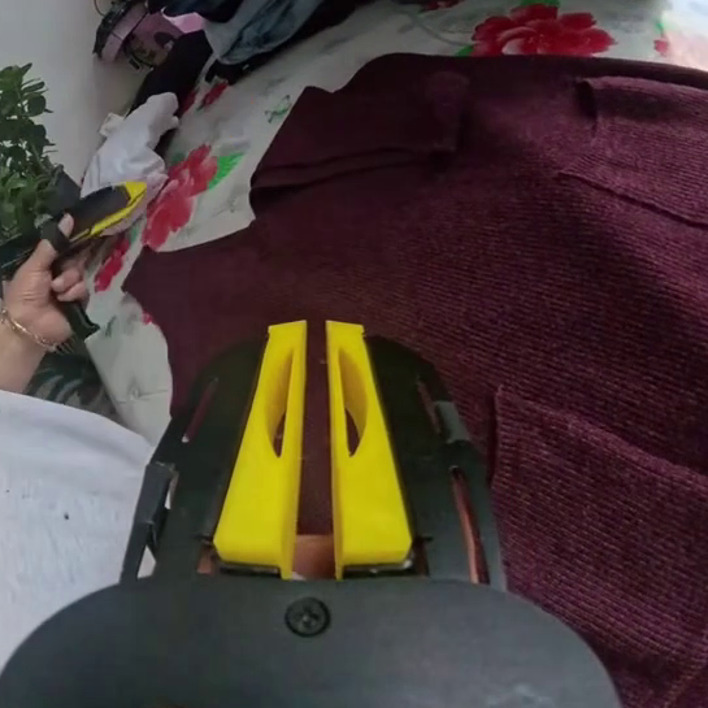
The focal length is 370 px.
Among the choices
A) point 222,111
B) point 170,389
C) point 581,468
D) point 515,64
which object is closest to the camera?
point 581,468

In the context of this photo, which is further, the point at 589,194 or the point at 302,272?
the point at 302,272

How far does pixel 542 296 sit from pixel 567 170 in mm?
96

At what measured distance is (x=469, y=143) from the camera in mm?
275

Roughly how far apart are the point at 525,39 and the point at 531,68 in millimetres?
88

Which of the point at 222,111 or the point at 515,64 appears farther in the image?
the point at 222,111

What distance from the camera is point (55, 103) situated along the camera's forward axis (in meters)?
0.807

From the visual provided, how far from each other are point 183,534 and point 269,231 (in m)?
0.372

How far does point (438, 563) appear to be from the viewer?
0.199 feet

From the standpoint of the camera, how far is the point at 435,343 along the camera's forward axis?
0.852 feet

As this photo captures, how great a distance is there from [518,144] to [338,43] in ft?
1.381

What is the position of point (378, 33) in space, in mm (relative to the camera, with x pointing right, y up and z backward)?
(59, 467, -421)

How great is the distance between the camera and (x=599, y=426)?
193 mm

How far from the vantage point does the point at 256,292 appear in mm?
368

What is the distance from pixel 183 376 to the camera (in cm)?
38.9

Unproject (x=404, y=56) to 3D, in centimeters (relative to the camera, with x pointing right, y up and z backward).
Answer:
(7.2, 32.9, -33.4)

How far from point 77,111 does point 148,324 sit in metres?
1.136

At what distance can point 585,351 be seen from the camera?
0.207 m

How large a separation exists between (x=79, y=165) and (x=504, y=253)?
1428 mm

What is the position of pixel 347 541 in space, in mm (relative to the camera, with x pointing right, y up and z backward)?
(0, -34, -63)

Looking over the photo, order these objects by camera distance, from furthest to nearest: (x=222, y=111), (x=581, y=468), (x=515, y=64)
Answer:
(x=222, y=111) → (x=515, y=64) → (x=581, y=468)

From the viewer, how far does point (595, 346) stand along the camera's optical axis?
0.203 meters
